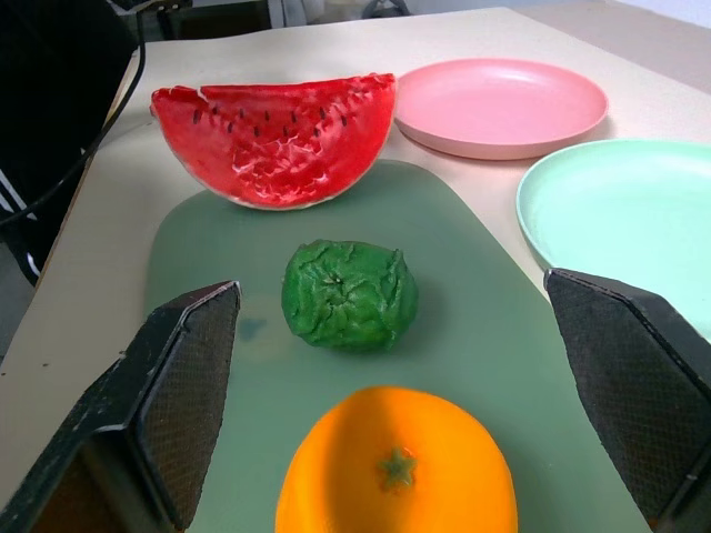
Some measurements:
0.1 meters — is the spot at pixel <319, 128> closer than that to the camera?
No

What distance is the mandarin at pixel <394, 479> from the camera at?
Approximately 0.119 meters

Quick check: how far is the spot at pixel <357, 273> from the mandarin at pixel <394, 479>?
Approximately 0.087 meters

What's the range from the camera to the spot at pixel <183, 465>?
Approximately 0.067 meters

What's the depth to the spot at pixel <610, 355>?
Approximately 0.077 meters

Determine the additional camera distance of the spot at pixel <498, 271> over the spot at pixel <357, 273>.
Approximately 0.065 meters

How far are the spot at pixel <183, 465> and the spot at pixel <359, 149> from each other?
Approximately 0.254 meters

